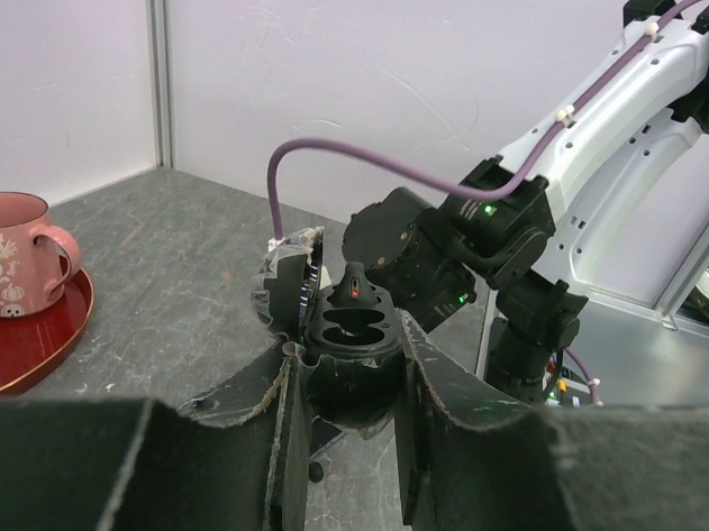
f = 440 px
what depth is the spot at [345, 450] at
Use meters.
Estimated at 0.427 meters.
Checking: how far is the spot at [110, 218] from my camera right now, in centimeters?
Around 71.8 centimeters.
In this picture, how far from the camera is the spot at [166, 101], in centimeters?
Approximately 90.0 centimeters.
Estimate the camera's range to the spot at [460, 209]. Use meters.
0.344 meters.
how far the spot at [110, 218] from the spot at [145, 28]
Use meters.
The distance is about 0.379 meters.
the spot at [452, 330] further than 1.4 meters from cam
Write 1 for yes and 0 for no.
0
